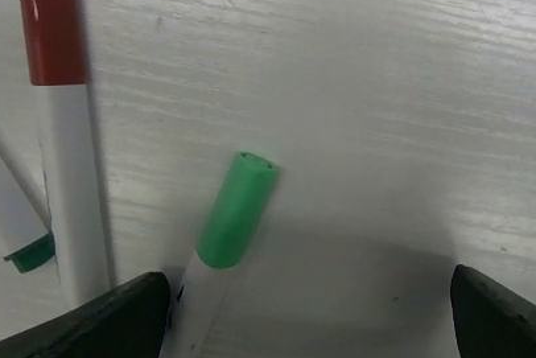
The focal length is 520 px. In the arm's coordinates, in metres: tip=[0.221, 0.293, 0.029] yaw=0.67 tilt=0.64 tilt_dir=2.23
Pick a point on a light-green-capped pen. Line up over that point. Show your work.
Light-green-capped pen: at (234, 213)
Going straight down, the gripper lands at: (309, 281)
Offset right in the picture ≈ -0.020 m
Offset up in the picture ≈ 0.022 m
Picture right, in the arm's axes = (cos(yaw), sin(yaw)) = (cos(0.67), sin(0.67)) = (0.784, 0.621)
Picture up, in the arm's axes = (-sin(yaw), cos(yaw)) = (-0.621, 0.784)
Move = offset right * picture right + offset up * picture up = -0.020 * (0.784, 0.621) + 0.022 * (-0.621, 0.784) = (-0.029, 0.005) m
Target = tip + move = (0.221, 0.293) + (-0.029, 0.005) = (0.192, 0.298) m
Distance to move = sqrt((-0.029)^2 + 0.005^2) = 0.029 m
Lined up already (within 0.02 m)? 0.029 >= 0.02, so no
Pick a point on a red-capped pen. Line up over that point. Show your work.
Red-capped pen: at (49, 17)
Going straight down, the gripper lands at: (309, 281)
Offset right in the picture ≈ -0.060 m
Offset up in the picture ≈ 0.071 m
Picture right, in the arm's axes = (cos(yaw), sin(yaw)) = (cos(0.67), sin(0.67)) = (0.784, 0.621)
Picture up, in the arm's axes = (-sin(yaw), cos(yaw)) = (-0.621, 0.784)
Move = offset right * picture right + offset up * picture up = -0.060 * (0.784, 0.621) + 0.071 * (-0.621, 0.784) = (-0.091, 0.018) m
Target = tip + move = (0.221, 0.293) + (-0.091, 0.018) = (0.130, 0.311) m
Distance to move = sqrt((-0.091)^2 + 0.018^2) = 0.093 m
Lined up already (within 0.02 m)? 0.093 >= 0.02, so no
